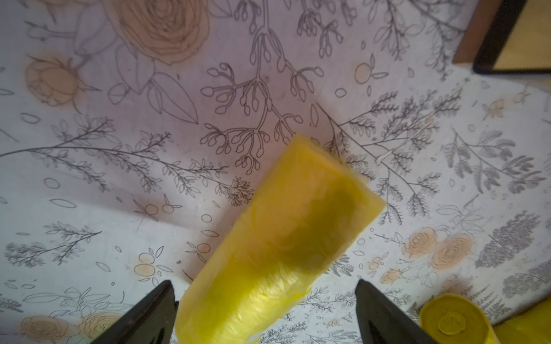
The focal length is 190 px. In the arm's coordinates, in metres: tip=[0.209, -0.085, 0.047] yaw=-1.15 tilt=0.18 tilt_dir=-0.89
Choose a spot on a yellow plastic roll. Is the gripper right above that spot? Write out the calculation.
Yellow plastic roll: pixel (452, 319)
Going straight down, the gripper lands at: (269, 287)
Error right in the image ~ 0.173 m
Error up in the image ~ -0.097 m
Image right, in the arm's axes = (cos(yaw), sin(yaw)) = (cos(-1.15), sin(-1.15)) = (0.408, -0.913)
Image up, in the arm's axes = (-sin(yaw), cos(yaw)) = (0.913, 0.408)
Move = error right * image right + error up * image up = 0.173 * (0.408, -0.913) + (-0.097) * (0.913, 0.408) = (-0.018, -0.198) m
Target = tip + move = (0.209, -0.085) + (-0.018, -0.198) = (0.191, -0.283) m
Distance to move = sqrt((-0.018)**2 + (-0.198)**2) = 0.199 m
Lined up (within 0.02 m)? 0.199 >= 0.02, so no
